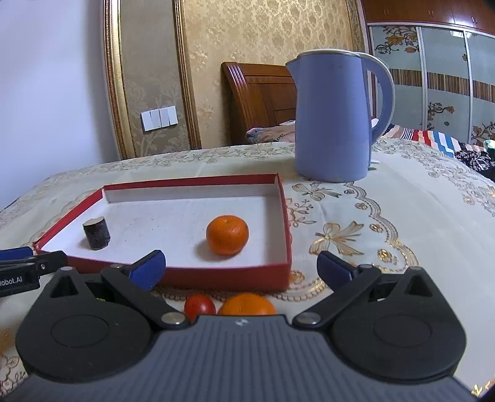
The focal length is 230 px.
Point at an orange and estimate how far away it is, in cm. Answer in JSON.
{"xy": [227, 234], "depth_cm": 22.1}
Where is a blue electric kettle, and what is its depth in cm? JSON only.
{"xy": [336, 117], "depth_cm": 34.1}
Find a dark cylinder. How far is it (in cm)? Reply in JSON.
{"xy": [96, 233], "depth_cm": 25.2}
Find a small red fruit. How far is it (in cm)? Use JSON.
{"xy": [200, 306], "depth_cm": 15.3}
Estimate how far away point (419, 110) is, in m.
2.351
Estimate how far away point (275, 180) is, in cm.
33.4
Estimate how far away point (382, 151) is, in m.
0.514
